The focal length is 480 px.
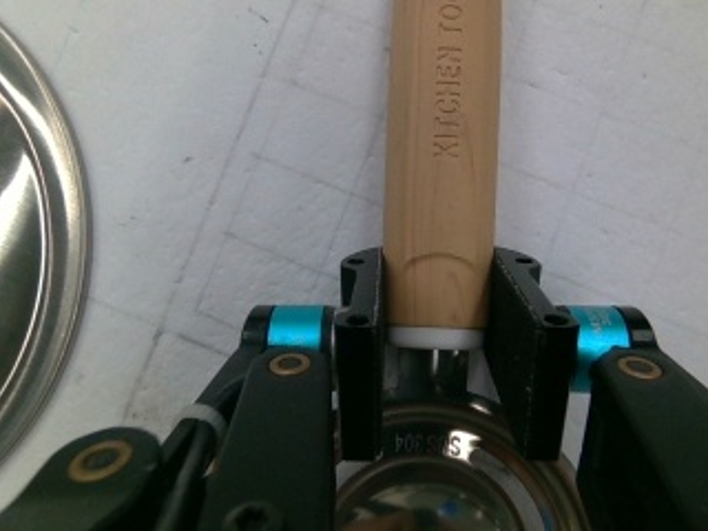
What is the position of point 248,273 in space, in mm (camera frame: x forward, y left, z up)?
(114, 24, -2)

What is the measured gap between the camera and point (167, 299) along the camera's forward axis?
0.382ft

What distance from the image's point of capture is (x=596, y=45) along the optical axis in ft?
0.351

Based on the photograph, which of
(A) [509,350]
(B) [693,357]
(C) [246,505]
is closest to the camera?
(C) [246,505]

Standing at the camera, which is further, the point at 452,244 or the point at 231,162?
the point at 231,162

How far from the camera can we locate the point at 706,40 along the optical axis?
0.341ft

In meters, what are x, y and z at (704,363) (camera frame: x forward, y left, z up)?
(0.101, -0.078, -0.022)

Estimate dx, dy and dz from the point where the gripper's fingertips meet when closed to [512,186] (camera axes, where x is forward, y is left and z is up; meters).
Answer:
(-0.004, -0.018, 0.026)

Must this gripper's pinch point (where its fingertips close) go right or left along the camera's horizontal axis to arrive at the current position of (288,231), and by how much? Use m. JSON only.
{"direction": "left", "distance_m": 0.033}

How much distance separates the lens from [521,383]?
7.2 centimetres

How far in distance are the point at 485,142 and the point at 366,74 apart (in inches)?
1.73

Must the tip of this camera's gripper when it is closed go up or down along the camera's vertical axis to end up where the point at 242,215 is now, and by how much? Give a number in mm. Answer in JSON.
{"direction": "up", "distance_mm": 19}

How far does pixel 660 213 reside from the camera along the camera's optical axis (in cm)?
10.4

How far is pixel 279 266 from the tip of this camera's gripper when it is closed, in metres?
0.036

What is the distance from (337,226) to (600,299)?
0.062m

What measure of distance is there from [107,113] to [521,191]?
0.330ft

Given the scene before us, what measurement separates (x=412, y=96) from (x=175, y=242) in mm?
67

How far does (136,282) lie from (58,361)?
2.6cm

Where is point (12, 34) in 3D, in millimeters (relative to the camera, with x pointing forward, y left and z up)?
(124, 84, 57)

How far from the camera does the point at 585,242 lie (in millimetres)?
105

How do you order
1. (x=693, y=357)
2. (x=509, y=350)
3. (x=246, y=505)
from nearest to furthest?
(x=246, y=505), (x=509, y=350), (x=693, y=357)

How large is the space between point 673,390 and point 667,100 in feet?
0.251

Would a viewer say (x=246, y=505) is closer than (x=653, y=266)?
Yes

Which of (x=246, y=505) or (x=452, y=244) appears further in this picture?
(x=452, y=244)

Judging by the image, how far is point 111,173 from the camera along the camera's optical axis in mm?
120

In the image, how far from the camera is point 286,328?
0.256 ft

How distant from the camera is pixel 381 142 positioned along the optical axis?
11.2 cm
